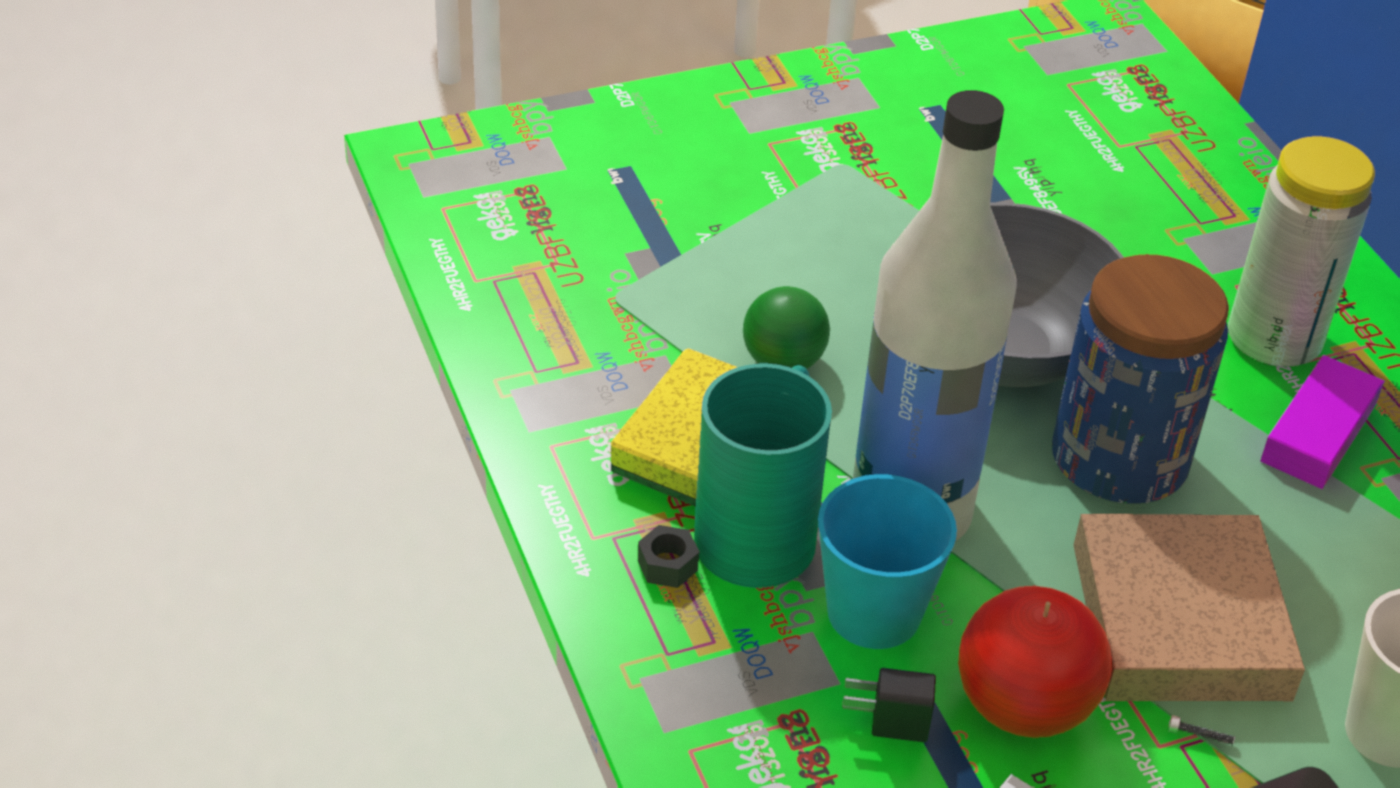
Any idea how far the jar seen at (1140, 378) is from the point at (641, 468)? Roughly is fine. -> The jar seen at (1140, 378) and the point at (641, 468) sit about 0.3 m from each other.
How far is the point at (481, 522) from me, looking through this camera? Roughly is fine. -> The distance between the lens and the point at (481, 522) is 2.1 m.
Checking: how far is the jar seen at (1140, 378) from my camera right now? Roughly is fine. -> The jar seen at (1140, 378) appears at a camera distance of 1.2 m.
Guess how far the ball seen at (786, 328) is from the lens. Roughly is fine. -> The ball seen at (786, 328) lies at roughly 1.4 m from the camera.
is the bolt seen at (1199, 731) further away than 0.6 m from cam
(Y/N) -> Y.
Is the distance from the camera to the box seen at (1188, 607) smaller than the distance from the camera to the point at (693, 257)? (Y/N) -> Y.
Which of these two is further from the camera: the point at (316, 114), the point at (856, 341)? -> Looking at the point at (316, 114) and the point at (856, 341), the one further back is the point at (316, 114).
